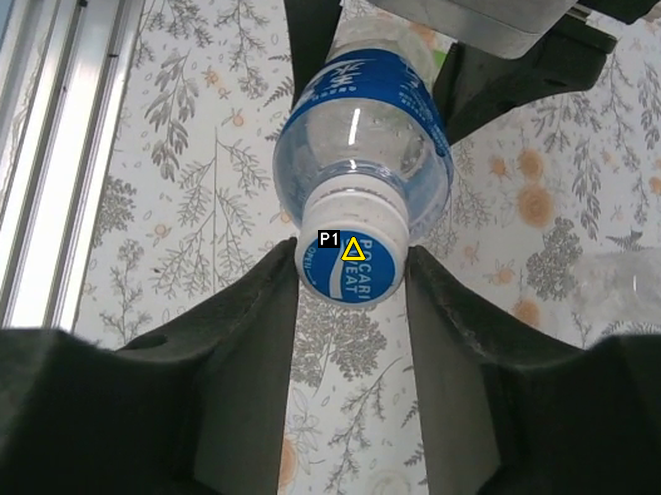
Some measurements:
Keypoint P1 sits 12.6 centimeters from the camera.
